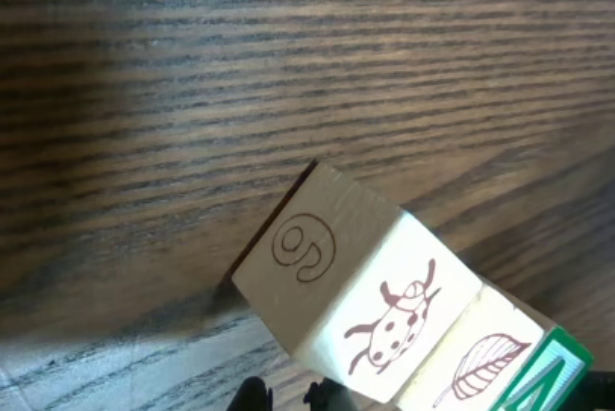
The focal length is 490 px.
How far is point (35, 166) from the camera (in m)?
0.08
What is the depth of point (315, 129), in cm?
9.9
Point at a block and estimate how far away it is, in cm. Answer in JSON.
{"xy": [350, 279], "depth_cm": 8.1}
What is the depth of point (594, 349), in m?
0.20
